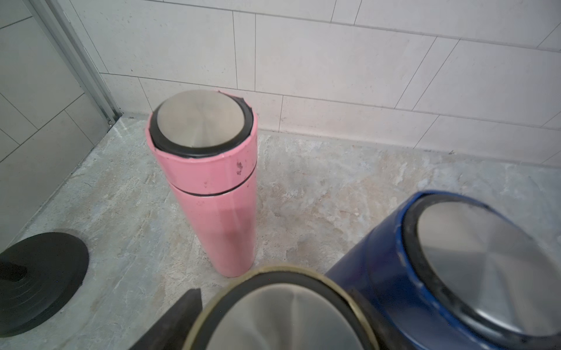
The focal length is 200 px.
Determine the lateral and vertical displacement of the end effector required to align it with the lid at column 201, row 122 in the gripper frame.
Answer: 3.9 centimetres left; 6.7 centimetres up
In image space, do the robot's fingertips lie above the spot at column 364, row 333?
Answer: yes
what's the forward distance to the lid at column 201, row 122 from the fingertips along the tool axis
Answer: around 4.9 centimetres
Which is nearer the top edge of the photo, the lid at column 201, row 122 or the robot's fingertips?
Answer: the lid at column 201, row 122
